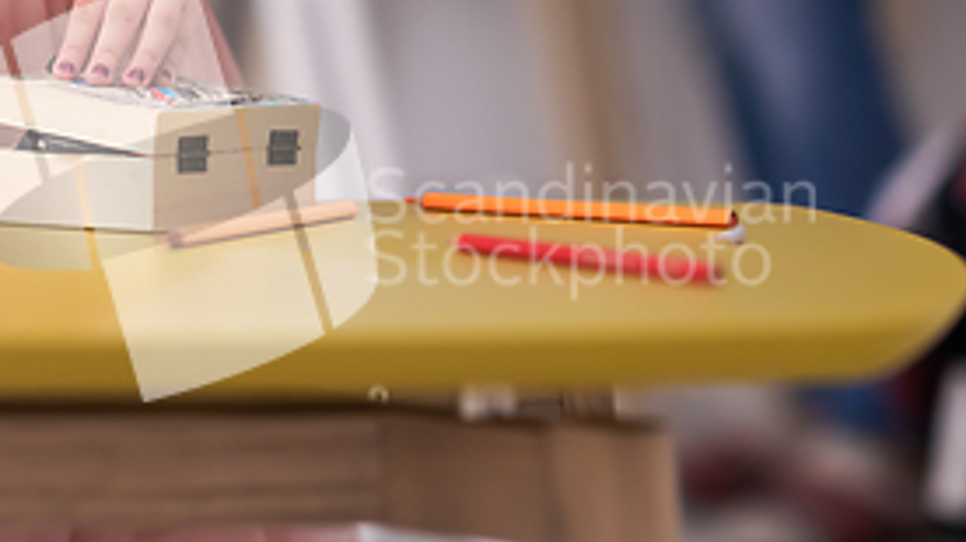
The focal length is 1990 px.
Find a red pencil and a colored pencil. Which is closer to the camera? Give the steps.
Red pencil: pixel (593, 257), depth ≈ 92.1 cm
Colored pencil: pixel (579, 208), depth ≈ 105.0 cm
Comparison: 92.1 < 105.0
Answer: red pencil
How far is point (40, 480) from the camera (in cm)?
89.4
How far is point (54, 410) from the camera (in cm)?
91.5
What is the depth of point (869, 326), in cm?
80.6
